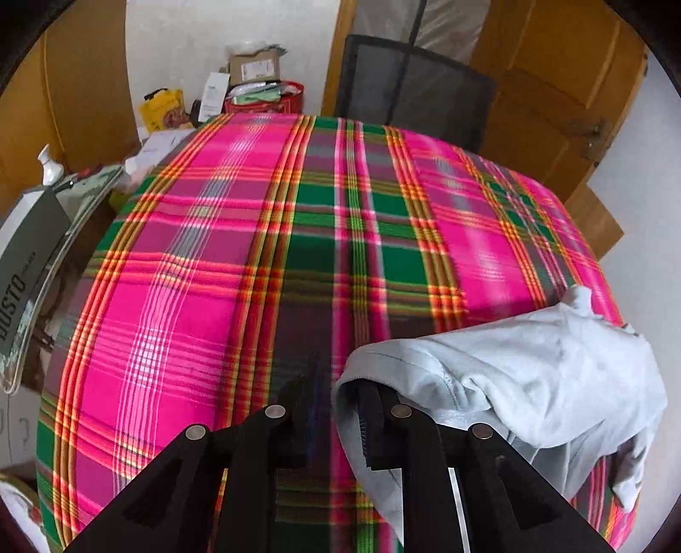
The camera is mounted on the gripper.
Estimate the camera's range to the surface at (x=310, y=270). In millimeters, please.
about 195 millimeters
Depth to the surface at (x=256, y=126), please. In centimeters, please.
about 32.4 centimeters
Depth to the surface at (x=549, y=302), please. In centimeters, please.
about 22.9 centimeters
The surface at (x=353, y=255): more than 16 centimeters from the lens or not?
yes
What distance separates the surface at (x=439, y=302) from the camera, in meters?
about 0.199 meters
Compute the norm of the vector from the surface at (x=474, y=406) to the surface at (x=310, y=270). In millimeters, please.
about 143 millimeters
